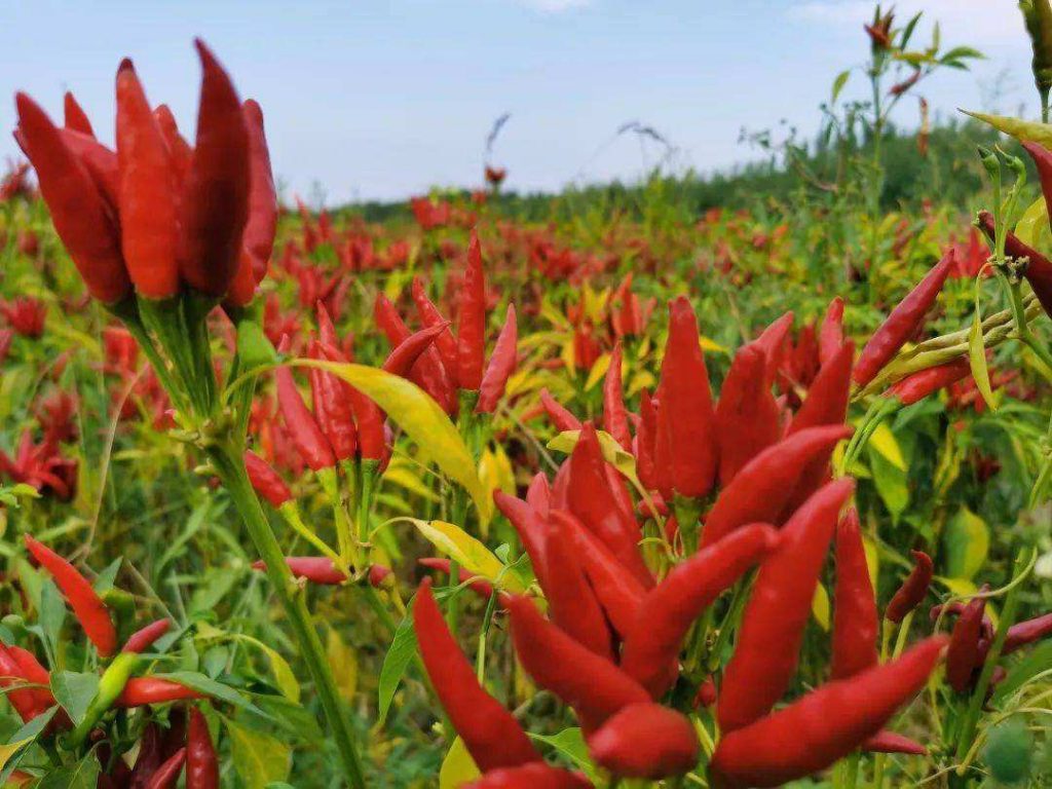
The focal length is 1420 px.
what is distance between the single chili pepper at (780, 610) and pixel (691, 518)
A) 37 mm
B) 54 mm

B) 54 mm

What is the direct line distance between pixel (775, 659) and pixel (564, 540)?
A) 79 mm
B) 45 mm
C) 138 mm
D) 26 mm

B) 45 mm

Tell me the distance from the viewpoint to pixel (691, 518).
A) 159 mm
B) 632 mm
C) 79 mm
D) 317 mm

D) 317 mm

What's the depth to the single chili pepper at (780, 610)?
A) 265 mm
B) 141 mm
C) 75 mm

A) 265 mm

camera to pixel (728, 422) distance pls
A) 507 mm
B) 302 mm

B) 302 mm

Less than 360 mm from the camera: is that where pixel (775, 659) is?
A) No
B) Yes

B) Yes

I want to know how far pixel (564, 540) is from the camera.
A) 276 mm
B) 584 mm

A) 276 mm

